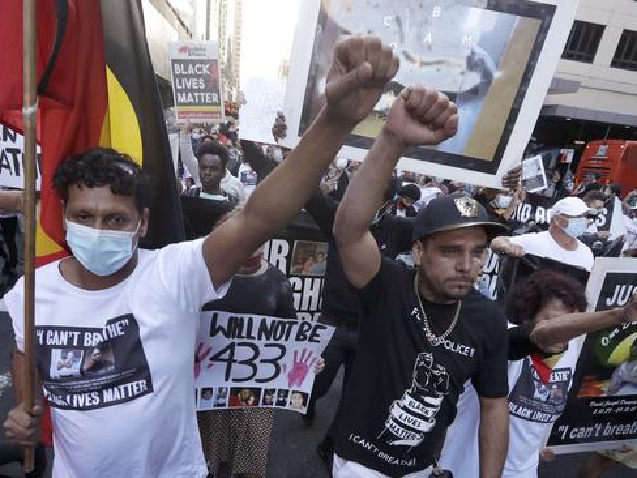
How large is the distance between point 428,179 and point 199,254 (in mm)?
9824

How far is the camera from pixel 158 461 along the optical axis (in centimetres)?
165

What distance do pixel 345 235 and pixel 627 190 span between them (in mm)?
19352

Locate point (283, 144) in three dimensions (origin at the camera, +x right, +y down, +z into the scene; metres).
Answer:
(-0.17, -0.47, 2.19)

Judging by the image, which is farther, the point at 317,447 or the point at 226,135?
the point at 226,135

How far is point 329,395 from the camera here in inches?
163

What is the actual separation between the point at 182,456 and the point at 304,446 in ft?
6.36

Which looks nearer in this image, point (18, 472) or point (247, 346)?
point (247, 346)

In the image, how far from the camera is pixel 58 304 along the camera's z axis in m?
1.55

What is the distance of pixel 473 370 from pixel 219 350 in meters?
1.24

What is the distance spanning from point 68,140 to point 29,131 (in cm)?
55

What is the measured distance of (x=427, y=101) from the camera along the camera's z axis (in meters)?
1.30

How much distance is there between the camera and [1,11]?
63.2 inches

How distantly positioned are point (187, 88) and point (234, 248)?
3550 mm

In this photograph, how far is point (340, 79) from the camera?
1139 mm

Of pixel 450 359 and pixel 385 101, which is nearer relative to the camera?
pixel 450 359

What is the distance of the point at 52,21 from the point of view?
1690 mm

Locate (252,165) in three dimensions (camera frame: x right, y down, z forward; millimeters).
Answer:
(-616, -692, 4186)

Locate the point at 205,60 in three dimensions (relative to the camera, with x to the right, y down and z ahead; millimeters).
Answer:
(-1110, -1756, 4400)

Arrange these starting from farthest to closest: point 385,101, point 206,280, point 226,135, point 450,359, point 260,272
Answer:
point 226,135, point 260,272, point 385,101, point 450,359, point 206,280

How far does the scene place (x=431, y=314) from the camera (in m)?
1.80

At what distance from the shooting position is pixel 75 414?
154 cm

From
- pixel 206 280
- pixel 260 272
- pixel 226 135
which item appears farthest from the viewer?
pixel 226 135
